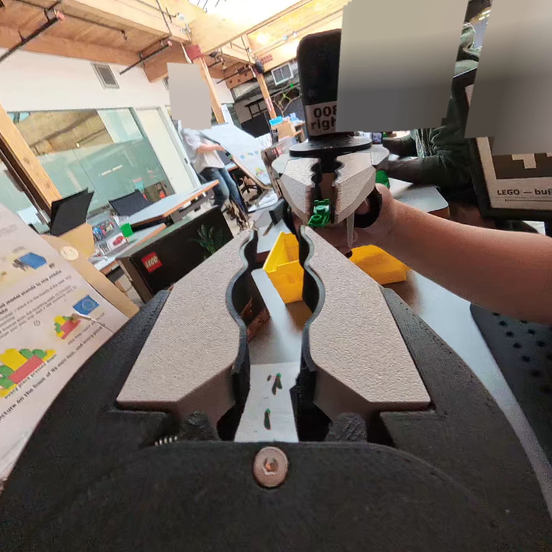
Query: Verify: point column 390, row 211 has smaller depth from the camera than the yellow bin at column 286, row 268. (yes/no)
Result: Yes
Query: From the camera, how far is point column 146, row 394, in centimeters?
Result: Approximately 7 centimeters
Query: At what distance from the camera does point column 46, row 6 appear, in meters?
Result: Approximately 3.70 meters
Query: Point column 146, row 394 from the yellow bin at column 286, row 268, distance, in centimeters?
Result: Approximately 56 centimeters
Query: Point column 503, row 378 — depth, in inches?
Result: Approximately 14 inches
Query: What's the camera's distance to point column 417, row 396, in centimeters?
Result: Approximately 7 centimeters
